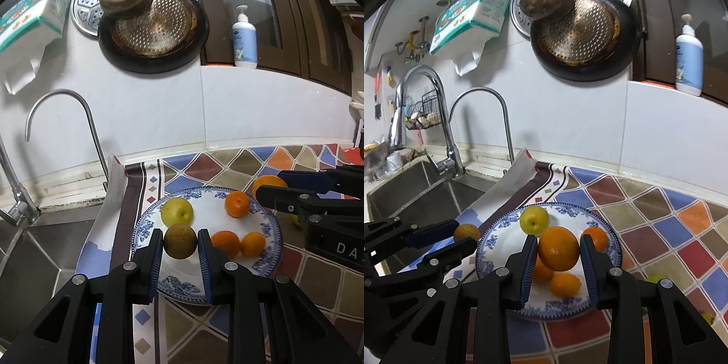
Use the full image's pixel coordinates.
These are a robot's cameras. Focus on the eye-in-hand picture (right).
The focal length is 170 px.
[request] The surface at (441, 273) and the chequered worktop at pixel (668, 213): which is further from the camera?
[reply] chequered worktop at pixel (668, 213)
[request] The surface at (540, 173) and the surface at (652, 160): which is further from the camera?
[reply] surface at (540, 173)
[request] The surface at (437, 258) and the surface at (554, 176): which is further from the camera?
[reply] surface at (554, 176)
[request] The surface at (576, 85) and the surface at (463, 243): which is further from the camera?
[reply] surface at (576, 85)
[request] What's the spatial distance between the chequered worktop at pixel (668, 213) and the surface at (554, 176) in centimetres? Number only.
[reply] 27.9
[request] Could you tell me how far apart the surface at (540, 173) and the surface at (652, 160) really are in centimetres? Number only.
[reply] 27.2
